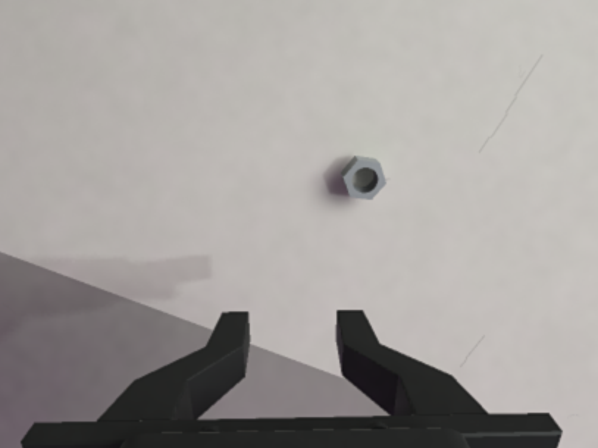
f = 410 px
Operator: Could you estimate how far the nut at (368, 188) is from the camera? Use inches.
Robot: 7.1
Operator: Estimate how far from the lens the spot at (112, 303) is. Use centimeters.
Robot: 20.0
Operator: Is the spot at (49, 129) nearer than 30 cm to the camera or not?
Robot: yep
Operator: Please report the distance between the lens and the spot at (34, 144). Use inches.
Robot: 6.7
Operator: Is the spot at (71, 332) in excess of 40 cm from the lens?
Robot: nope
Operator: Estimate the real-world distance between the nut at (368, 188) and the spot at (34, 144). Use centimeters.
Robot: 13.9
